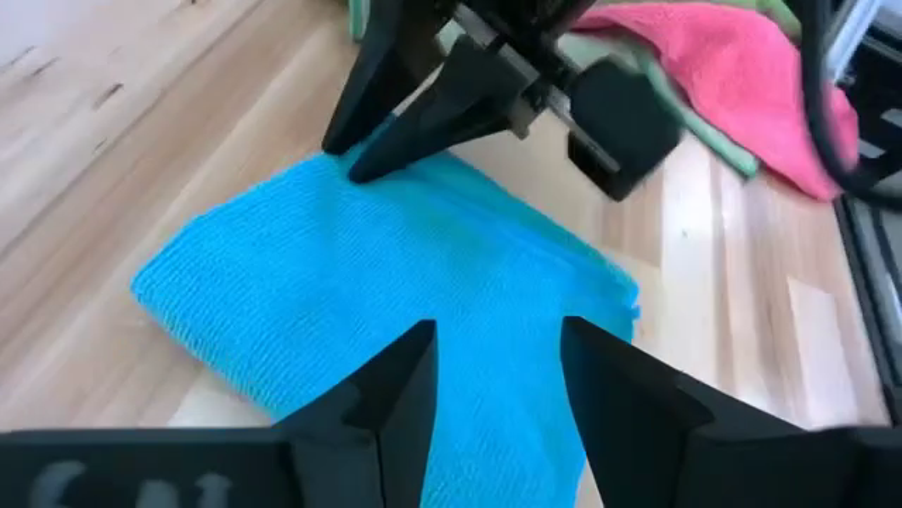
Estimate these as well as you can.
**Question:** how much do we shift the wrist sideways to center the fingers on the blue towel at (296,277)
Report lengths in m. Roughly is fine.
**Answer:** Left by 0.07m

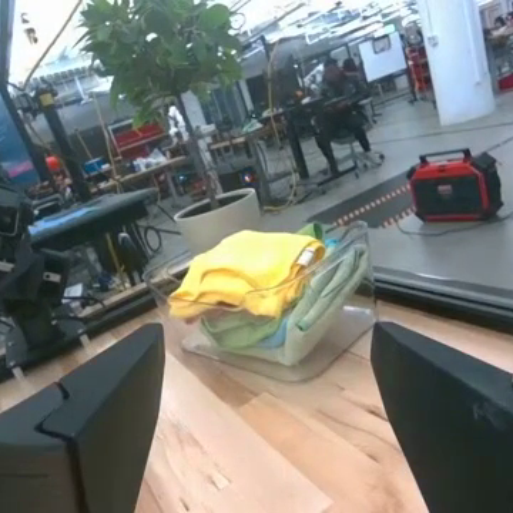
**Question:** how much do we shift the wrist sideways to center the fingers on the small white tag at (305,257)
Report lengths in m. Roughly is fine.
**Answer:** Right by 0.07m

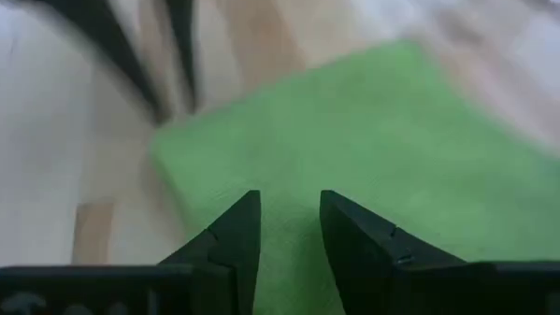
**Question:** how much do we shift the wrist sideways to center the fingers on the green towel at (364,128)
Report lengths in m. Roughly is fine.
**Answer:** Right by 0.05m

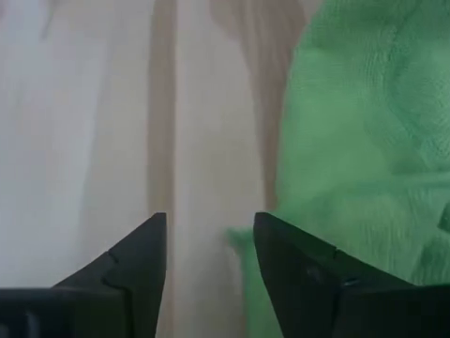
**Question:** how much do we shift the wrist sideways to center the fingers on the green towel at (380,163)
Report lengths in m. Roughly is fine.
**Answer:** Right by 0.08m

